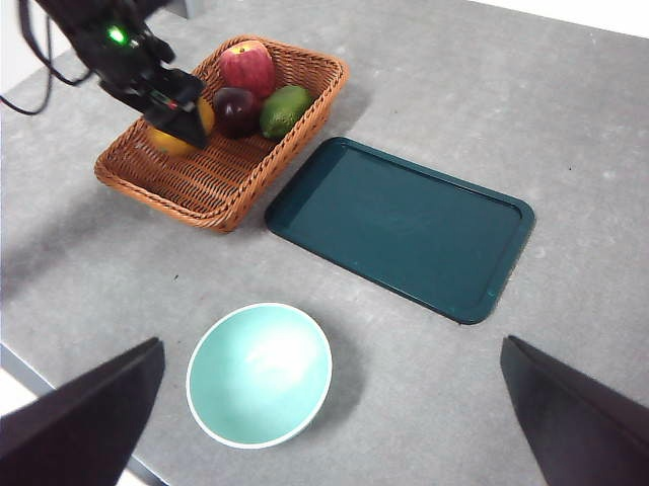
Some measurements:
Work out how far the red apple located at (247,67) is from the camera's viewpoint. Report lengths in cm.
57.2 centimeters
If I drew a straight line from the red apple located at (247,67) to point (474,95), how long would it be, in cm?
29.8 centimeters
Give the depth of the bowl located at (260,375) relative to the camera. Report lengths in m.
0.431 meters
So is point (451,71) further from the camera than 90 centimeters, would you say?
no
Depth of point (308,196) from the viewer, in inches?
21.2 inches
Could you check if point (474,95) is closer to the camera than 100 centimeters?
yes
